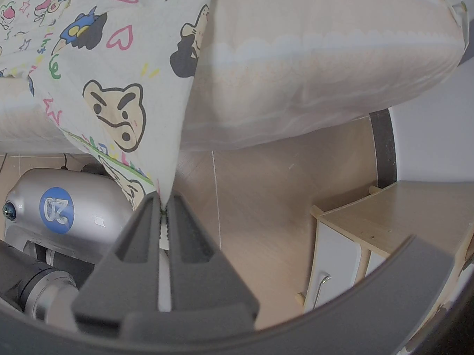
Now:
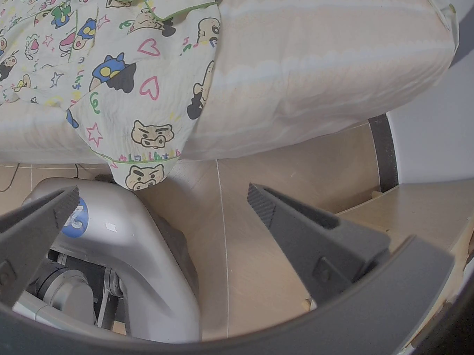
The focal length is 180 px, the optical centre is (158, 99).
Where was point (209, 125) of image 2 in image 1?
[212, 111]
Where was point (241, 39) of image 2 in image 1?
[254, 6]
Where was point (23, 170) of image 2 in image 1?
[11, 159]
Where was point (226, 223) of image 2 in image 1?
[220, 215]
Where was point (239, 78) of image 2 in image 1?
[253, 54]
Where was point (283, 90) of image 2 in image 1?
[304, 72]
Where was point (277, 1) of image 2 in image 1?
out of view
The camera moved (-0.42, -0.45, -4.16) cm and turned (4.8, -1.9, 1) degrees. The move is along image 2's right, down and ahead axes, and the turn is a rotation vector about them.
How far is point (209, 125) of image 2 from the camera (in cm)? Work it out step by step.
Same point in image 1: (212, 111)
Lens distortion: small
With the camera's turn undone = (212, 111) rotated by (-4.8, 1.9, -1) degrees = (219, 125)
Shift in x = 219 − 209 = 10 px
Pixels from centre = 219 − 158 = 61 px
Depth = (focal length × move right − pixels from centre × move ahead) / shift = (180 × (-0.42) − 61 × (-4.16)) / 10 = (-75.6 − (-253.76)) / 10 = 178.16 / 10 = 17.8 cm
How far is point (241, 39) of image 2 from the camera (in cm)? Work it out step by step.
Same point in image 1: (254, 6)
Lens distortion: too large to triangulate
Estimated depth ≈ 17.4 cm
